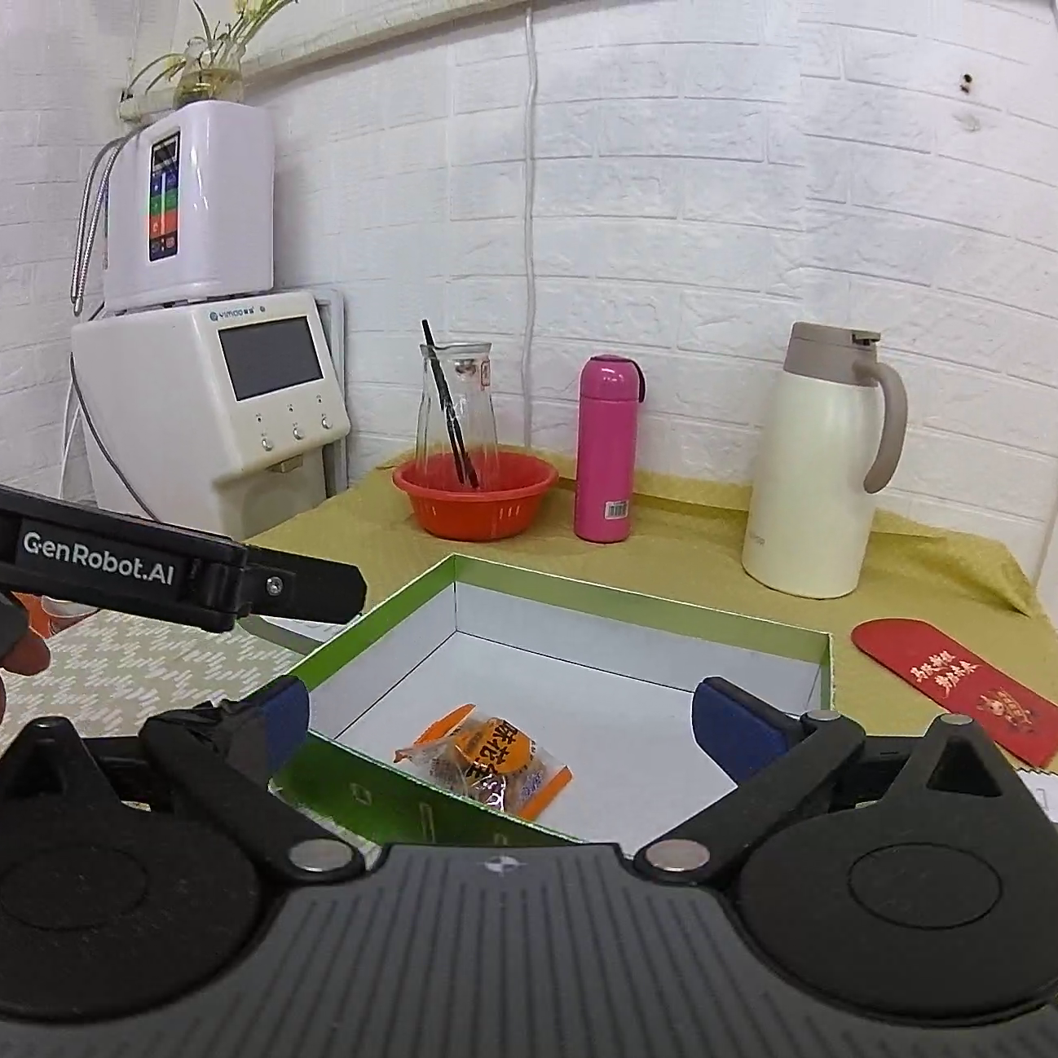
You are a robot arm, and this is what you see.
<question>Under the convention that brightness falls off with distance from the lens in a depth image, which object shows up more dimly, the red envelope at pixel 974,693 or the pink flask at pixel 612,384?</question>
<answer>the pink flask</answer>
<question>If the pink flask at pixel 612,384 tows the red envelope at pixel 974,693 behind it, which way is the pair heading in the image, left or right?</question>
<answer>left</answer>
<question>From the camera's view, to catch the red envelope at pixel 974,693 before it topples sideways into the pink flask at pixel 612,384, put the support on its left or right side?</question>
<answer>left</answer>
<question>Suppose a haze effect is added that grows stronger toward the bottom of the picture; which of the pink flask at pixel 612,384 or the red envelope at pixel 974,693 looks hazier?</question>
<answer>the red envelope</answer>
